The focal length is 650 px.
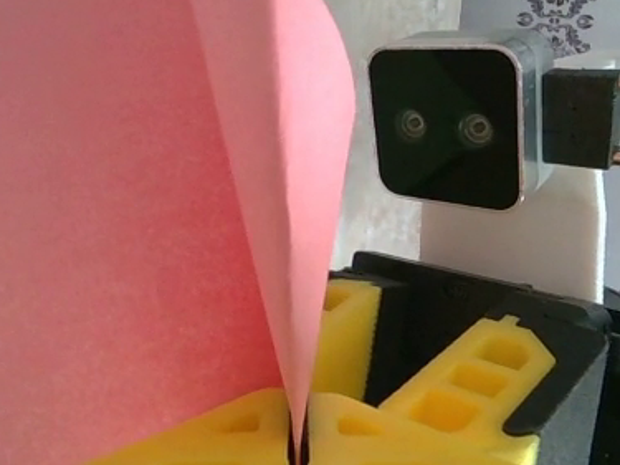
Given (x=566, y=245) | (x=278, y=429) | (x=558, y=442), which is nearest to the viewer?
(x=278, y=429)

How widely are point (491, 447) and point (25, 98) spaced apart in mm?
127

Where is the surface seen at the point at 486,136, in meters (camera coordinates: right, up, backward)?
(0.042, 0.023, -0.155)

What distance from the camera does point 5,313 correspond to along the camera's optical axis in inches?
5.75

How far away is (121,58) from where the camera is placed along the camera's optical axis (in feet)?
0.53

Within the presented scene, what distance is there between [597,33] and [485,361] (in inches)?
22.74

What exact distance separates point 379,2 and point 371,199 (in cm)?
13.1

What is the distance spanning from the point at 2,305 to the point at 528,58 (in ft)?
0.43

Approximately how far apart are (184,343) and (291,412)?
0.07 meters

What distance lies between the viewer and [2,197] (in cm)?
14.9

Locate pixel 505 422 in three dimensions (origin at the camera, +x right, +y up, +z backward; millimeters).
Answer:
(32, -31, -108)

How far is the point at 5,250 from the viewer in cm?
14.8

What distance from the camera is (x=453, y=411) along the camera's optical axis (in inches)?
4.52

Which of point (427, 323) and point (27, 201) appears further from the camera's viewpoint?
point (427, 323)

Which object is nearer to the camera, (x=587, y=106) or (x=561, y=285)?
(x=587, y=106)

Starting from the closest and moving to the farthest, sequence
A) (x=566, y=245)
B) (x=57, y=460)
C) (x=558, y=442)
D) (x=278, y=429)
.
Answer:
(x=278, y=429)
(x=558, y=442)
(x=57, y=460)
(x=566, y=245)

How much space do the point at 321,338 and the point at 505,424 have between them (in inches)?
1.85

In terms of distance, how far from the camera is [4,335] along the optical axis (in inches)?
5.72

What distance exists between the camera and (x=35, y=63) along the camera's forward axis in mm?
155

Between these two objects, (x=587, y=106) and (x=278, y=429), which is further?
(x=587, y=106)

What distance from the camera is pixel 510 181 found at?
0.16m

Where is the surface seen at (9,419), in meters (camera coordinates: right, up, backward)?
(-0.066, -0.041, -0.143)

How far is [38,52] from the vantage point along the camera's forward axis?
156 millimetres
